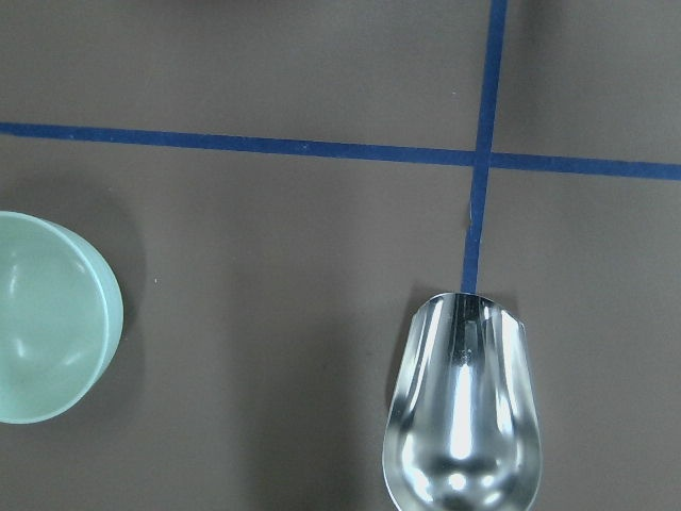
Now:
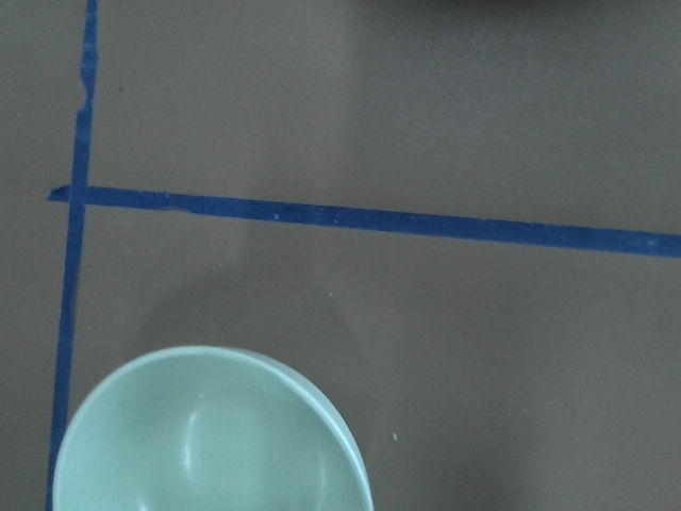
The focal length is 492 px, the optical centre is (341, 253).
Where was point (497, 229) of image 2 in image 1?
[213, 141]
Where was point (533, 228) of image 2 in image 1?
[235, 140]
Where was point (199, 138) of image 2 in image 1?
[16, 82]
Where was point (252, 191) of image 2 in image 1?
[54, 118]
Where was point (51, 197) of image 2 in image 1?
out of view
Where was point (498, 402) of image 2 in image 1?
[218, 254]
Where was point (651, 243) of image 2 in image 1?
[304, 147]
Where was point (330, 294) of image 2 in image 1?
[110, 188]
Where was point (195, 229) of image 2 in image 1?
[17, 146]
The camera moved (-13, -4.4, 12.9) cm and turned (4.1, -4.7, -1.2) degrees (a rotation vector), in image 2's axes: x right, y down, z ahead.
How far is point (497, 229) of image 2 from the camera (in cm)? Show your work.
Match in image 1: (213, 141)
Lens distortion: small
Without the rotation = (213, 141) rotated by (-4.1, 4.7, 1.2) degrees = (259, 177)
Disparity in x = 259 - 497 = -238 px
Pixels from centre = 259 - 341 = -82 px
Depth = (focal length · move right - pixels from centre · move ahead) / disparity = (492 · (-13) - (-82) · 12.9) / (-238) = (-6396 - (-1057.8)) / (-238) = -5338.2 / (-238) = 22.4 cm
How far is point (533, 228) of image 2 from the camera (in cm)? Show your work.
Match in image 1: (235, 140)
Lens distortion: small
Without the rotation = (235, 140) rotated by (-4.1, 4.7, 1.2) degrees = (280, 176)
Disparity in x = 280 - 533 = -253 px
Pixels from centre = 280 - 341 = -61 px
Depth = (focal length · move right - pixels from centre · move ahead) / disparity = (492 · (-13) - (-61) · 12.9) / (-253) = (-6396 - (-786.9)) / (-253) = -5609.1 / (-253) = 22.2 cm
